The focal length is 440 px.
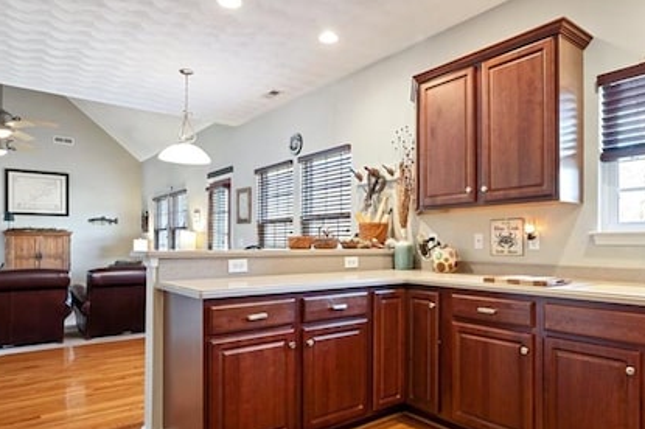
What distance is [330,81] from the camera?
4857mm

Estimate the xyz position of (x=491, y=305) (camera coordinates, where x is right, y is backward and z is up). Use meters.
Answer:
(0.96, -2.41, -0.52)

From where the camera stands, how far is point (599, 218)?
8.51 ft

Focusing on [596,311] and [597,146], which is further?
[597,146]

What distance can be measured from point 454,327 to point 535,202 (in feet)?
2.99

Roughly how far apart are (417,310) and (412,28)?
2.30 metres

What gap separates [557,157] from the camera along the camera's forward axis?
8.29 ft

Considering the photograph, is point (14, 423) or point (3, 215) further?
point (3, 215)

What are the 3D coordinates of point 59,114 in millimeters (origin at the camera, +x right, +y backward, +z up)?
(-5609, -10136, 2121)

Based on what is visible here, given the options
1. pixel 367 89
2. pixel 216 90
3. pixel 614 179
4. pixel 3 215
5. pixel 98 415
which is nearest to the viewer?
pixel 614 179

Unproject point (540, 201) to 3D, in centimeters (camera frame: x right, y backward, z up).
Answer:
(132, -260, 8)

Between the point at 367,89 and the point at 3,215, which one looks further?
the point at 3,215

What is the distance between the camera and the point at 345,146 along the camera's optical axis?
4632 mm

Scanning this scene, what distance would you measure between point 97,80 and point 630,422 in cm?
540

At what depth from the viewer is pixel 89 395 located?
11.7ft

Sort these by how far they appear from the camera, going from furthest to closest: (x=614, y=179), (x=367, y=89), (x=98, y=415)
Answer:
(x=367, y=89), (x=98, y=415), (x=614, y=179)

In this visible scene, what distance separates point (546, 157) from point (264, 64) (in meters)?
2.90

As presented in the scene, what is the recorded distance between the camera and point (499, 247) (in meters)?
3.13

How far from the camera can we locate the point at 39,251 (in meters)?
9.37

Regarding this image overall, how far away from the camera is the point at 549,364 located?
6.98 ft

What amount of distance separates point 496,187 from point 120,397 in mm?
3248

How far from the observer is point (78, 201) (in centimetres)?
1024

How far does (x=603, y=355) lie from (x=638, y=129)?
137 cm
